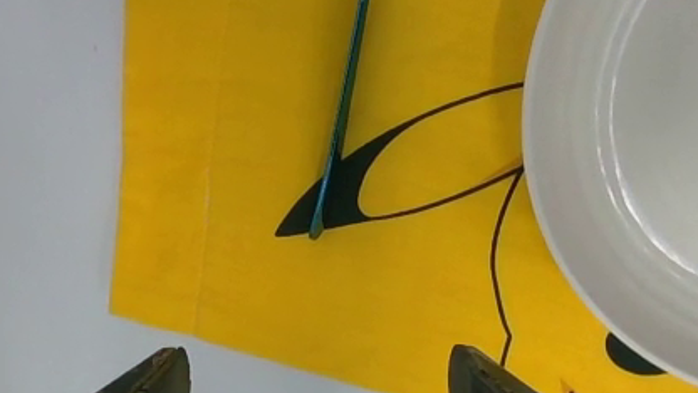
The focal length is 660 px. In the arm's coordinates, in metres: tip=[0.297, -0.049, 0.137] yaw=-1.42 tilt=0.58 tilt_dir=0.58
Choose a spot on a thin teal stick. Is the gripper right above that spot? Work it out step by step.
Thin teal stick: pixel (361, 4)
Spot straight below the gripper: (400, 225)
Error right in the image ≈ -0.016 m
Error up in the image ≈ 0.080 m
Image right, in the arm's axes = (cos(yaw), sin(yaw)) = (cos(-1.42), sin(-1.42)) = (0.150, -0.989)
Image up, in the arm's axes = (-sin(yaw), cos(yaw)) = (0.989, 0.150)
Move = error right × image right + error up × image up = -0.016 × (0.150, -0.989) + 0.080 × (0.989, 0.150) = (0.077, 0.028) m
Target = tip + move = (0.297, -0.049) + (0.077, 0.028) = (0.374, -0.021) m
Length of the move = √(0.077² + 0.028²) = 0.082 m
Lined up (within 0.02 m)? 0.082 ≥ 0.02, so no
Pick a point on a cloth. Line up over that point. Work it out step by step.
Cloth: pixel (428, 261)
Spot straight below the gripper: (400, 225)
Error right in the image ≈ 0.011 m
Error up in the image ≈ -0.015 m
Image right, in the arm's axes = (cos(yaw), sin(yaw)) = (cos(-1.42), sin(-1.42)) = (0.150, -0.989)
Image up, in the arm's axes = (-sin(yaw), cos(yaw)) = (0.989, 0.150)
Move = error right × image right + error up × image up = 0.011 × (0.150, -0.989) + (-0.015) × (0.989, 0.150) = (-0.013, -0.013) m
Target = tip + move = (0.297, -0.049) + (-0.013, -0.013) = (0.284, -0.062) m
Length of the move = √((-0.013)² + (-0.013)²) = 0.018 m
Lined up before moving (within 0.02 m)? 0.018 < 0.02, so yes
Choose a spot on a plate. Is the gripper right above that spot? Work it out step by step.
Plate: pixel (682, 101)
Spot straight below the gripper: (400, 225)
Error right in the image ≈ 0.090 m
Error up in the image ≈ 0.049 m
Image right, in the arm's axes = (cos(yaw), sin(yaw)) = (cos(-1.42), sin(-1.42)) = (0.150, -0.989)
Image up, in the arm's axes = (-sin(yaw), cos(yaw)) = (0.989, 0.150)
Move = error right × image right + error up × image up = 0.090 × (0.150, -0.989) + 0.049 × (0.989, 0.150) = (0.062, -0.082) m
Target = tip + move = (0.297, -0.049) + (0.062, -0.082) = (0.359, -0.131) m
Length of the move = √(0.062² + (-0.082)²) = 0.103 m
Lined up (within 0.02 m)? 0.103 ≥ 0.02, so no
